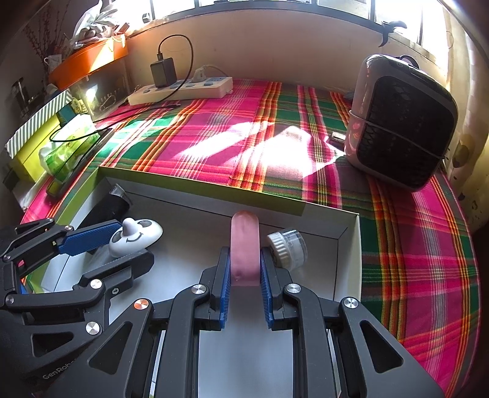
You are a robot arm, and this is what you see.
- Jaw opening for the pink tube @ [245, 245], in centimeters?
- 1.7 centimeters, roughly.
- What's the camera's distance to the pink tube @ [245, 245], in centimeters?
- Maybe 11.0 centimeters.
